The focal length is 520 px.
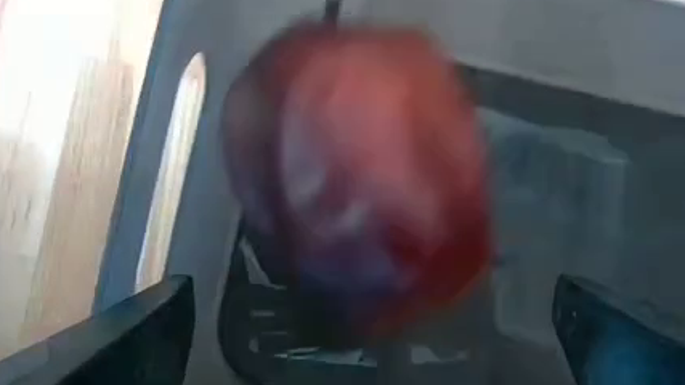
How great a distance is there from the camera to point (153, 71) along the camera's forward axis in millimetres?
180

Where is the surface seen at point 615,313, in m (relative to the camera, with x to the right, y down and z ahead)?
(0.045, 0.020, 0.087)

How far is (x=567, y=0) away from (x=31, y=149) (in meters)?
0.196

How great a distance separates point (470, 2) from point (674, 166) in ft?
0.310

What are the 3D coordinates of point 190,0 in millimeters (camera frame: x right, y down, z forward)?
(-53, -67, 181)

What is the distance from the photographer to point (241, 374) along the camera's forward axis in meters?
0.179

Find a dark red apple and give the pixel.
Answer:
[360, 177]

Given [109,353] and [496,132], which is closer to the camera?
[109,353]

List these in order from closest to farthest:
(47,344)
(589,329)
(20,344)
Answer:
(47,344) < (589,329) < (20,344)

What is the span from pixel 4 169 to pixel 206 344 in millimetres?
93

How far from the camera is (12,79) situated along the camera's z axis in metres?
0.177

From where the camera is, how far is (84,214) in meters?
0.178

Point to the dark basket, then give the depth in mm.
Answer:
(647, 217), 189 mm

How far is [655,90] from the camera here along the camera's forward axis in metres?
0.190

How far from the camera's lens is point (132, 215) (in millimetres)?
179

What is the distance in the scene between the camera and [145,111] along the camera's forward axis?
0.179m

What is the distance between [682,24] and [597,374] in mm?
158

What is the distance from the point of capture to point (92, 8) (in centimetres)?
17.9

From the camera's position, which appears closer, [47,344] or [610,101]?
[47,344]
